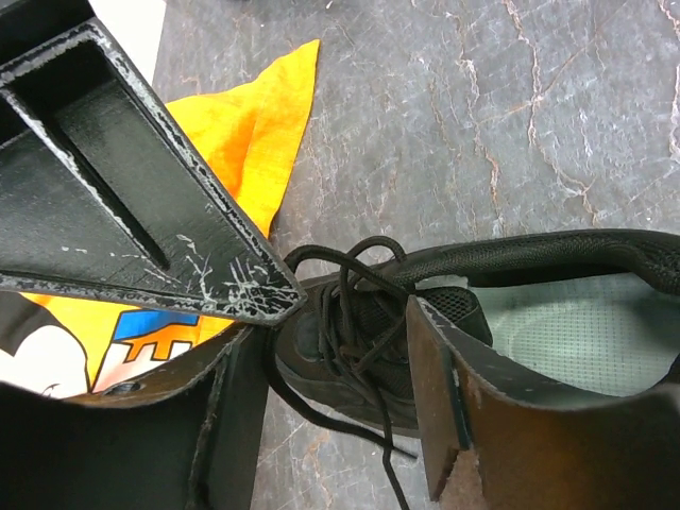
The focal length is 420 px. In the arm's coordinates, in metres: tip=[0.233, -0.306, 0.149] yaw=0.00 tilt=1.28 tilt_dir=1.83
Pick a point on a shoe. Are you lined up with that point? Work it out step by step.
Shoe: at (558, 294)
Where the gripper would land, going straight down: (341, 308)
Offset right in the image ≈ 0.051 m
Offset up in the image ≈ 0.012 m
Image right, in the arm's axes = (cos(yaw), sin(yaw)) = (cos(0.00), sin(0.00)) = (1.000, 0.000)
Image up, in the arm's axes = (-sin(yaw), cos(yaw)) = (0.000, 1.000)
Move = offset right * image right + offset up * image up = 0.051 * (1.000, 0.000) + 0.012 * (0.000, 1.000) = (0.051, 0.012) m
New position = tip + move = (0.233, -0.306) + (0.051, 0.012) = (0.284, -0.294) m
Distance to move = sqrt(0.051^2 + 0.012^2) = 0.052 m
Lined up (within 0.02 m)? 0.052 >= 0.02, so no
